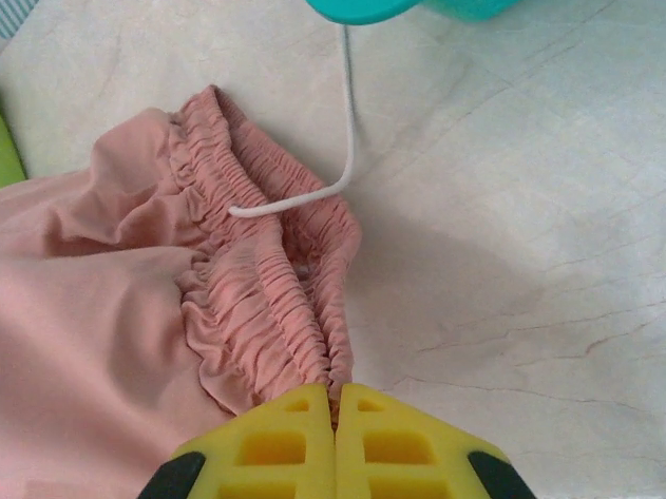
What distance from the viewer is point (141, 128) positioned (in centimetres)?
26.4

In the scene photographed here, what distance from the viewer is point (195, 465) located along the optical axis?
6.0cm

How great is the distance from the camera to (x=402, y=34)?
0.756 ft

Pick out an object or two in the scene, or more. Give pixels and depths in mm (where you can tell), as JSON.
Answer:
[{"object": "pink shorts", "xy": [260, 303]}, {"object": "white drawstring", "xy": [350, 132], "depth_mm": 248}]

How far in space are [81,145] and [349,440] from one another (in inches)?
17.20

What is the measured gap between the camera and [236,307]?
0.165 metres

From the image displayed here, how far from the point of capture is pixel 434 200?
22.4 centimetres

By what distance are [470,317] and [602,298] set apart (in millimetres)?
59

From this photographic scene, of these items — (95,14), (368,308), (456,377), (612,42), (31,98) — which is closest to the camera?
(612,42)

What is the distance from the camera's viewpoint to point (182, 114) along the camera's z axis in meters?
0.276

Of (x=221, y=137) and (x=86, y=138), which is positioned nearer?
(x=221, y=137)

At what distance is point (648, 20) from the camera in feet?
0.575

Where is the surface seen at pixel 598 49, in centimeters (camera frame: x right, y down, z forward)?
(11.8, -8.9, 18.4)

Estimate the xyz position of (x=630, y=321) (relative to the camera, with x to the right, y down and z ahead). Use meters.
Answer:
(0.130, 0.031, 0.181)

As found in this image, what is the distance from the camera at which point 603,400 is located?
0.612 ft

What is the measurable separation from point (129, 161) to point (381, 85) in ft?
0.520

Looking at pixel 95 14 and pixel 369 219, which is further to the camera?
pixel 95 14

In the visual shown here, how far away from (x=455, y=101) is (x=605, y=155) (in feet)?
0.245
